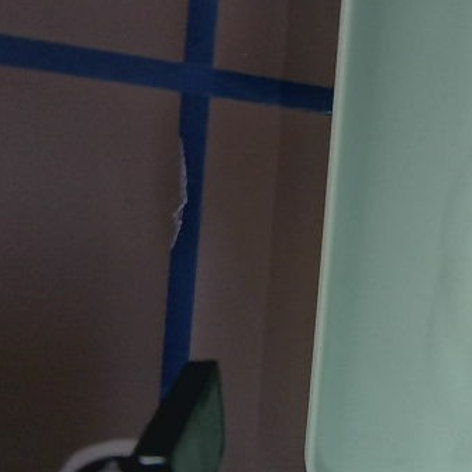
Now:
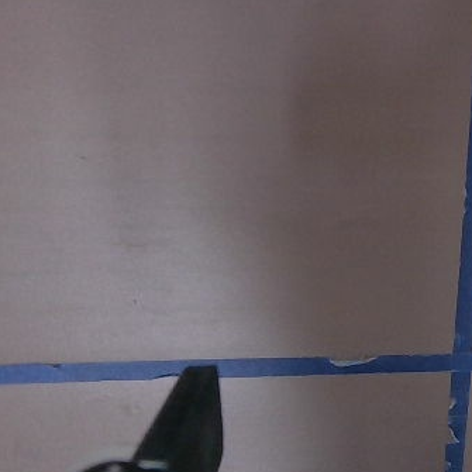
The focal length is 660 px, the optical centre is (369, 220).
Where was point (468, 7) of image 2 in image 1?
[156, 283]
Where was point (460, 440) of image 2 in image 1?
out of view
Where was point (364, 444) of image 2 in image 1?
out of view
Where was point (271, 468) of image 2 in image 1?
out of view
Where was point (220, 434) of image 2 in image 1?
on the gripper
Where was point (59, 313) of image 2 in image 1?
out of view
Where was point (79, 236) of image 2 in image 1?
out of view
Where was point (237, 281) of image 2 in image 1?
out of view
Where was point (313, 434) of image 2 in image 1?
out of view
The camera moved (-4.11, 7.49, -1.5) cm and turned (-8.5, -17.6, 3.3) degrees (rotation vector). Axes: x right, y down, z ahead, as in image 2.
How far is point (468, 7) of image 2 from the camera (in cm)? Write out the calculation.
Same point in image 1: (156, 283)
Lens distortion: small
With the camera's turn undone = (156, 283) rotated by (8.5, 17.6, -3.3) degrees = (367, 189)
Disparity in y = 189 − 7 = 182 px
Pixels from centre = 189 − 220 = -31 px
Depth = (focal length × move down − pixels from centre × move ahead) ÷ disparity = (660 × 7.49 − (-31) × (-1.5)) ÷ 182 = (4943.4 − 46.5) ÷ 182 = 4896.9 ÷ 182 = 26.9 cm
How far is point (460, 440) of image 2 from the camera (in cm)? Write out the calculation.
Same point in image 1: out of view, so can't triangulate
Estimated depth ≈ 33.1 cm
